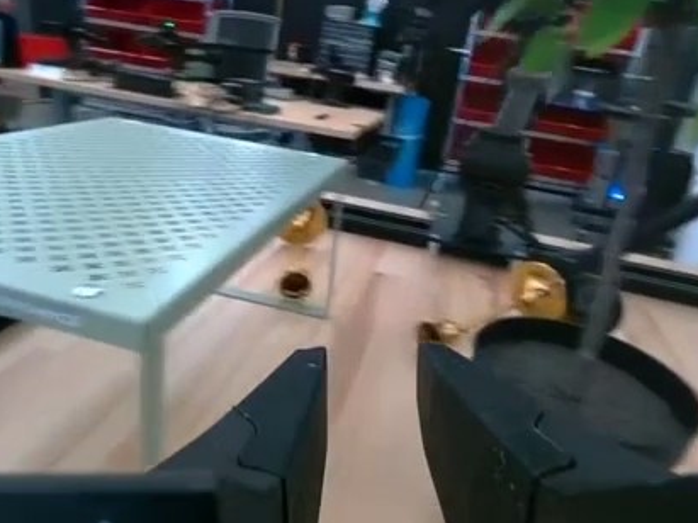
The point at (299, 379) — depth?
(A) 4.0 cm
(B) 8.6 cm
(B) 8.6 cm
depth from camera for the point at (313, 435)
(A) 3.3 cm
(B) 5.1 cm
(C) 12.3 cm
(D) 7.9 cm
(D) 7.9 cm
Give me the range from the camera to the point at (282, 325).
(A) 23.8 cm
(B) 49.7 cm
(B) 49.7 cm
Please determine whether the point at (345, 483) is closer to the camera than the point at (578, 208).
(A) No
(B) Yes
(B) Yes
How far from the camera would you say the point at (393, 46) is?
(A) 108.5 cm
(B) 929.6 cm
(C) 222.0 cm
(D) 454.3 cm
(D) 454.3 cm
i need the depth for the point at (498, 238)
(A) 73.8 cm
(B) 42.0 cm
(A) 73.8 cm
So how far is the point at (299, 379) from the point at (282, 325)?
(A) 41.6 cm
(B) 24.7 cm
(A) 41.6 cm
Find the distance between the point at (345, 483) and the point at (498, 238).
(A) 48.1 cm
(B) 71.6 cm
(A) 48.1 cm
